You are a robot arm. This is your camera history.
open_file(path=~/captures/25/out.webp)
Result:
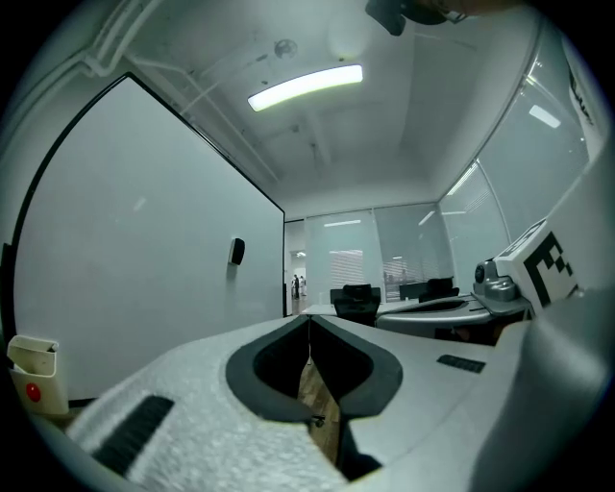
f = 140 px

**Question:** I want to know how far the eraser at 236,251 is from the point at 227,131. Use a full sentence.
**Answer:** distance from the eraser at 236,251 to the point at 227,131 is roughly 8.3 ft

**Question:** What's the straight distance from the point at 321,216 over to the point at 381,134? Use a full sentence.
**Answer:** The point at 321,216 and the point at 381,134 are 6.4 ft apart.

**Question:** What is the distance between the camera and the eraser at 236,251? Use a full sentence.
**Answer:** From the viewpoint of this photo, the eraser at 236,251 is 1.9 ft away.

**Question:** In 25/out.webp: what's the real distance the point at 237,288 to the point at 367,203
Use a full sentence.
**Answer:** The point at 367,203 lies at a distance from the point at 237,288 of about 8.3 ft.

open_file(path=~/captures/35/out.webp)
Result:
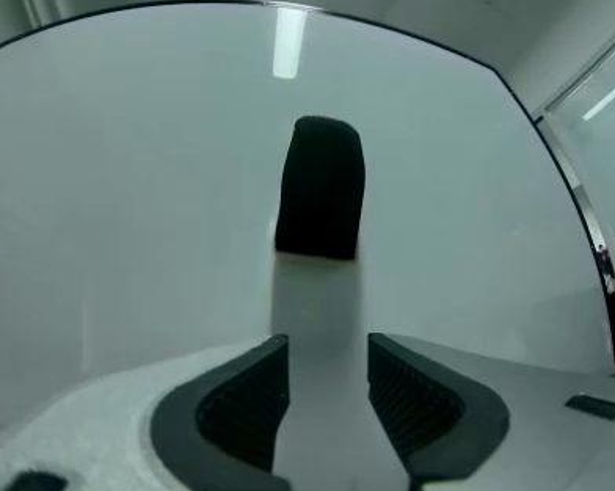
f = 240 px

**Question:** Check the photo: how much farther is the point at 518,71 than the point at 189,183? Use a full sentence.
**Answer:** Subtracting the depth of the point at 189,183 from that of the point at 518,71 gives 3.6 ft.

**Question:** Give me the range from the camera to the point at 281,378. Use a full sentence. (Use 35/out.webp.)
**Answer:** The estimated depth of the point at 281,378 from the camera is 0.3 ft.

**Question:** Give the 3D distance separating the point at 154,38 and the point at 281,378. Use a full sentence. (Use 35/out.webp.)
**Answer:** The point at 154,38 and the point at 281,378 are 1.3 ft apart.

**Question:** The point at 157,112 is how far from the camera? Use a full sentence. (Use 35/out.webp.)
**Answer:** Along the camera's viewing axis, the point at 157,112 is 0.6 ft out.

